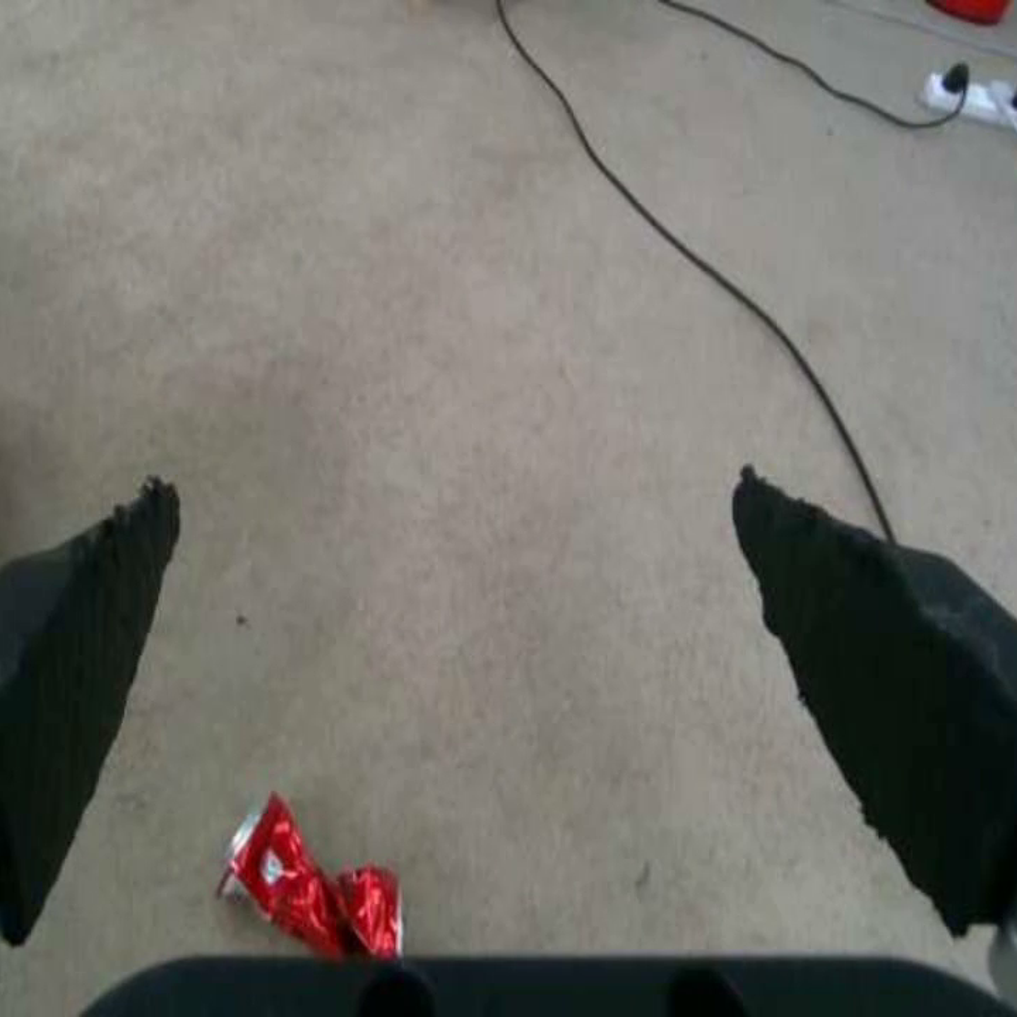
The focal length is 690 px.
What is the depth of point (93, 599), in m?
0.089
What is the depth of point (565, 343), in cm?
75.5
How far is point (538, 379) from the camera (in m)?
0.716
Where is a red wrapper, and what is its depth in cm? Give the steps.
Pixel: (345, 916)
Opposite edges: (235, 837), (402, 937)
Size in the image = sqrt((402 - 235)^2 + (937 - 837)^2) = 195 px
Real size ≈ 10.3 cm
Depth = focal length * real size / size in the image = 690 * 10.3 / 195 = 36.4 cm
